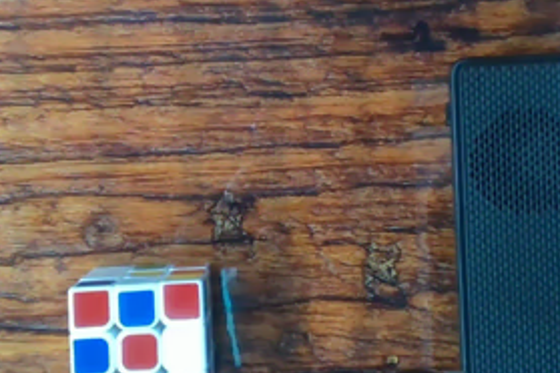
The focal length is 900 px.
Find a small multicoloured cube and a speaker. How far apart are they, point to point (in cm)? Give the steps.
Small multicoloured cube: pixel (139, 305), depth ≈ 37.2 cm
Speaker: pixel (522, 99), depth ≈ 37.1 cm
Difference across the image ≈ 17.9 cm
Depth difference = 37.2 - 37.1 = 0.1 cm
Straight-line distance = sqrt(difference across the image^2 + depth difference^2) = sqrt(17.9^2 + 0.1^2) = 17.9 cm
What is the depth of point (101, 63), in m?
0.428
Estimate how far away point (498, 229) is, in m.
0.373
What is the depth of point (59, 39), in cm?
42.8
